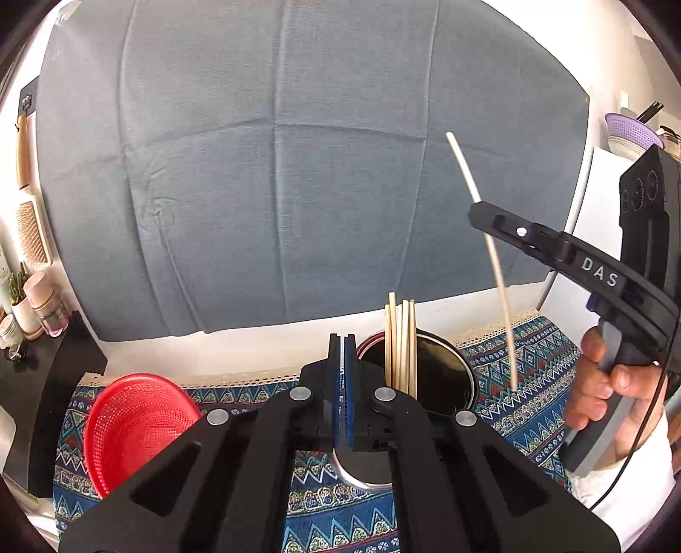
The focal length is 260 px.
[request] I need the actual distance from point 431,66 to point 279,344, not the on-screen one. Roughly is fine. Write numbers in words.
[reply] Forty-nine centimetres.
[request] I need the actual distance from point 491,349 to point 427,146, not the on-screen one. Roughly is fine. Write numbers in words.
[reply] Thirty-eight centimetres.
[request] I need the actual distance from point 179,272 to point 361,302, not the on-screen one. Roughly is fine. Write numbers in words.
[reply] Thirty centimetres.
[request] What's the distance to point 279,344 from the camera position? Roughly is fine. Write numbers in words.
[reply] Forty-two centimetres.
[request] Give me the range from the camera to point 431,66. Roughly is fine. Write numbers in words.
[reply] Twenty-six centimetres.
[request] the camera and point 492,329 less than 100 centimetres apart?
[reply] Yes.
